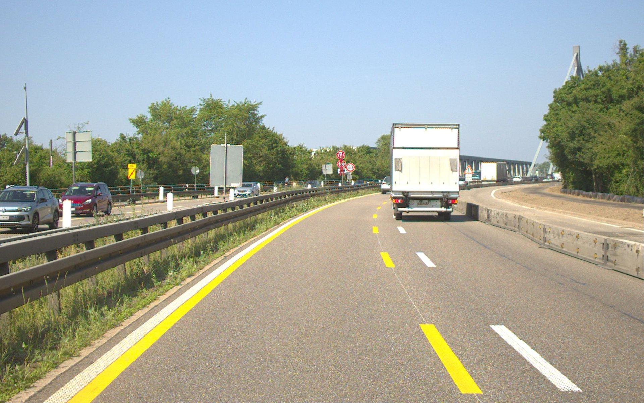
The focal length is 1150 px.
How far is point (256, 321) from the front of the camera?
39.7 ft

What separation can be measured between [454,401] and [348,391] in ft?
2.65

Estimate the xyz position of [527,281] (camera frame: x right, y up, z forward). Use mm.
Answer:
(3083, -1235, 17050)

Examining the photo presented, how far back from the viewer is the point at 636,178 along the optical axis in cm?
7068

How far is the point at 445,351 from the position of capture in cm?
1016

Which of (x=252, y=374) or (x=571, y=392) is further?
(x=252, y=374)

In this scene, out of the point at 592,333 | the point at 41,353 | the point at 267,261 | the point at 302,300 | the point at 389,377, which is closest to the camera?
the point at 389,377

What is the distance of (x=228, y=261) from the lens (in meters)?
20.3

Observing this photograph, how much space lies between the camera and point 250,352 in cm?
1006

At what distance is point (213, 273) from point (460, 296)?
4680mm

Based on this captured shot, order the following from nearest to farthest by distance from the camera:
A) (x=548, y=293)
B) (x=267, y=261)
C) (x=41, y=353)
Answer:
1. (x=41, y=353)
2. (x=548, y=293)
3. (x=267, y=261)

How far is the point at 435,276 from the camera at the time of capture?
58.3ft

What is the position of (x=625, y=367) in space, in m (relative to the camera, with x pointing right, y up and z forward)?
(2.50, -1.38, 9.39)

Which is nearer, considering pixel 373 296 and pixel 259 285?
pixel 373 296

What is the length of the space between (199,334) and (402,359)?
237 cm

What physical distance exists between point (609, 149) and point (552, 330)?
210ft

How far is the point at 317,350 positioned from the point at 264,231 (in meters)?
19.9

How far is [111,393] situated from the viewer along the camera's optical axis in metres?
8.08

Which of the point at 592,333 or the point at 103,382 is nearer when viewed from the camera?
the point at 103,382

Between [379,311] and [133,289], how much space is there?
3.62m

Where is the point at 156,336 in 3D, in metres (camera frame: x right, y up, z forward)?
(-1.56, -1.31, 11.00)

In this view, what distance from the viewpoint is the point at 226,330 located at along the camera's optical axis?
1134 cm

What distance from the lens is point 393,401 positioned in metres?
7.91
